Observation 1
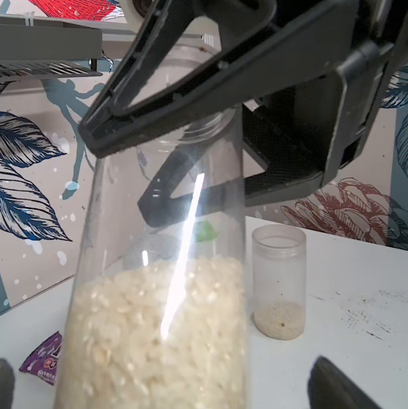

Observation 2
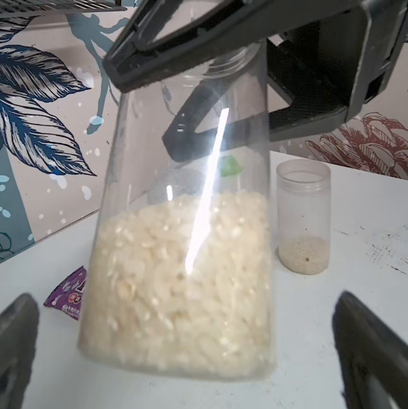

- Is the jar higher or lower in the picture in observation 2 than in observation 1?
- Higher
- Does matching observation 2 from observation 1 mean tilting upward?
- No
